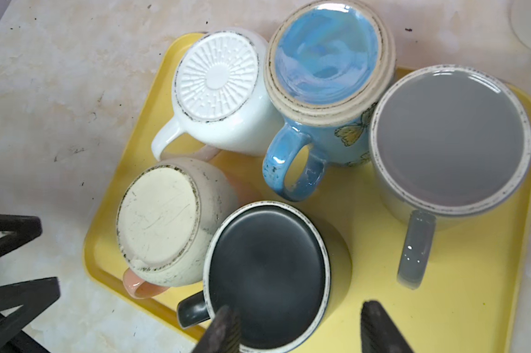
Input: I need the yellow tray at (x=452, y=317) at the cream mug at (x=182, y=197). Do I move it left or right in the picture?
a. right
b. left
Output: b.
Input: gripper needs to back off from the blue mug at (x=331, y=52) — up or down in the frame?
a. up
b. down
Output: b.
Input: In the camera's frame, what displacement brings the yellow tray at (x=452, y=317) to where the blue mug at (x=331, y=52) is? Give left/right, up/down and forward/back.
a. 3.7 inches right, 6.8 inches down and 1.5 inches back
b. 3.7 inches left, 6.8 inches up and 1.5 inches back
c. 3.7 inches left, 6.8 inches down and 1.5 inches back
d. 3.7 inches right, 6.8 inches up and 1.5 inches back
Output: b.
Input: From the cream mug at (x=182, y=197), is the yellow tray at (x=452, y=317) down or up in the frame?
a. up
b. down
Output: b.
